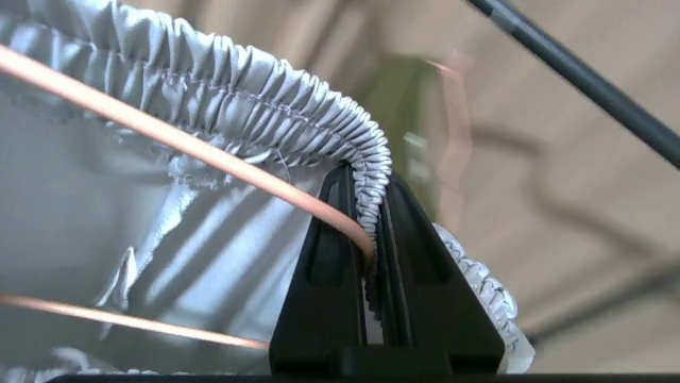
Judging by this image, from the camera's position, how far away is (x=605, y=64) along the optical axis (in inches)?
19.43

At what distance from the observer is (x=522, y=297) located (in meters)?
0.730

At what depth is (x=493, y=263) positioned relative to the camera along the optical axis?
717mm

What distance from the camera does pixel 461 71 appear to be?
0.554 meters
